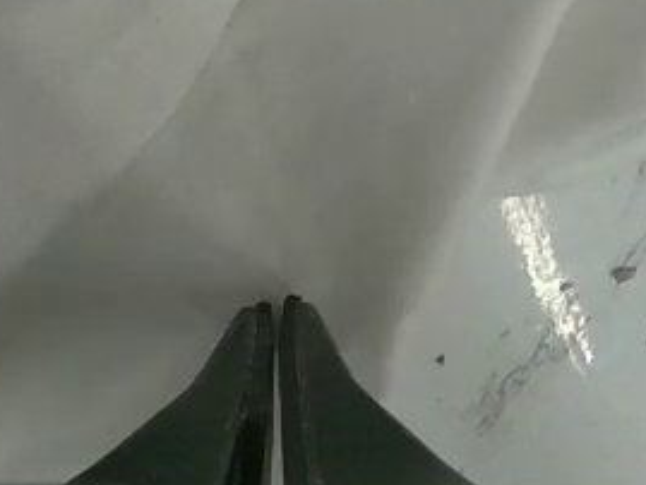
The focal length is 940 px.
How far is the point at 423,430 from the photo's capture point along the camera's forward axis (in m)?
0.21

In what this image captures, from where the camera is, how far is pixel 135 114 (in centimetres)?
14.5

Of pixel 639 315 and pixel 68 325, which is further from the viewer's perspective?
pixel 639 315

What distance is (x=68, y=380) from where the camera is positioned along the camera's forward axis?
16.9cm

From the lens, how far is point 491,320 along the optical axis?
7.93 inches

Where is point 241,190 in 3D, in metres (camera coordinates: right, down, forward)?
(-0.014, -0.009, 0.159)

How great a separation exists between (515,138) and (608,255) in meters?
0.04

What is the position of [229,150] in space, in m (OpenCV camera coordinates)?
(-0.016, -0.015, 0.155)

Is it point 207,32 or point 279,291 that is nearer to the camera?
point 207,32

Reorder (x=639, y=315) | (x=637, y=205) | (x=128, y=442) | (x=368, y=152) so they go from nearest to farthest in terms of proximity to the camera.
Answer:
(x=128, y=442)
(x=368, y=152)
(x=637, y=205)
(x=639, y=315)

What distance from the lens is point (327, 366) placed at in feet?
0.38

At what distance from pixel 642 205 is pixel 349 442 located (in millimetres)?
127

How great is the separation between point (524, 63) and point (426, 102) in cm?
1.9

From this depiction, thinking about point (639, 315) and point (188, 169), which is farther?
point (639, 315)

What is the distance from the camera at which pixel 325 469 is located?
0.278 ft

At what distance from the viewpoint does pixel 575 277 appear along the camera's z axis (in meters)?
0.20

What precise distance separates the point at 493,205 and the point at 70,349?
0.08 meters

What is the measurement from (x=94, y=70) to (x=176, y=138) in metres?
0.02

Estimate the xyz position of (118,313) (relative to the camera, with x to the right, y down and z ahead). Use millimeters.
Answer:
(-36, 12, 166)

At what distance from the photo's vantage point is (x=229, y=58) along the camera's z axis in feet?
0.48

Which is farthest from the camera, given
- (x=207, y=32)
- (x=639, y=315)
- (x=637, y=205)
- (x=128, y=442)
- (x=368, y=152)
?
(x=639, y=315)

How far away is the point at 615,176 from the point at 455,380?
5.6 cm

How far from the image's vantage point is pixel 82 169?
14.6 centimetres
